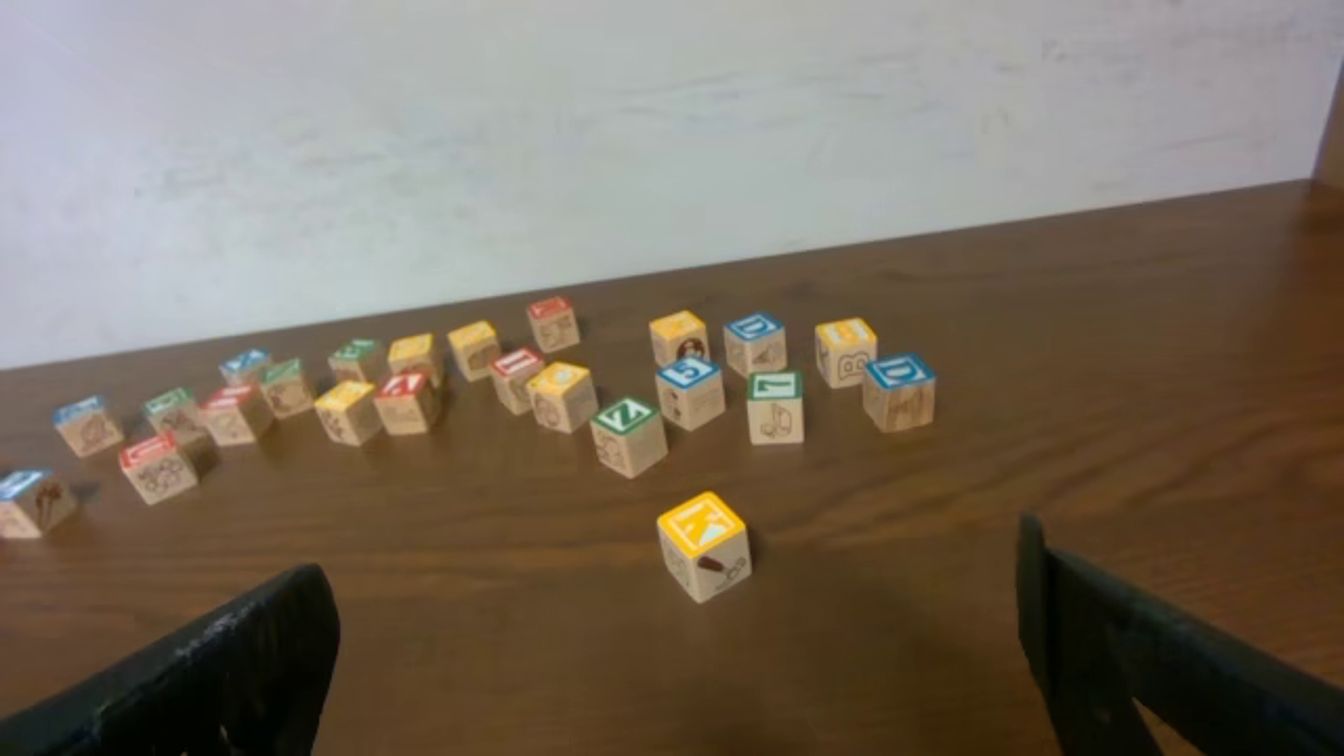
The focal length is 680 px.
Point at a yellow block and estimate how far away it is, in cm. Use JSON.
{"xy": [702, 523], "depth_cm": 30.2}
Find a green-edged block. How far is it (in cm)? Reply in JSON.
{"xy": [626, 412], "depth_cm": 38.2}
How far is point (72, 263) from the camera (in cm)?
60.7
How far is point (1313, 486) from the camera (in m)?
0.309
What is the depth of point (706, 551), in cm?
28.9
